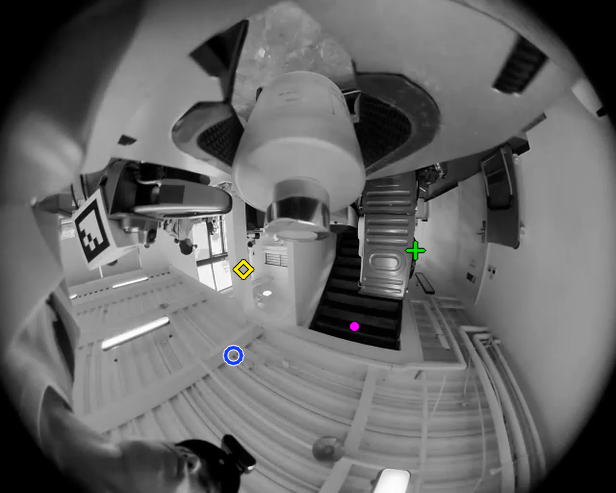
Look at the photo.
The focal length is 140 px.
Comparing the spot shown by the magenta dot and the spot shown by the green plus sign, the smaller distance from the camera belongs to the spot shown by the green plus sign.
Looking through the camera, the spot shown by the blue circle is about 1.5 m away.
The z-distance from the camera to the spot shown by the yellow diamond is 2.0 m.
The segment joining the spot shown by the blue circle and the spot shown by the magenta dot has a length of 1.7 m.
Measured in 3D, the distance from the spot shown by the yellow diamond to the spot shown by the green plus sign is 2.2 m.
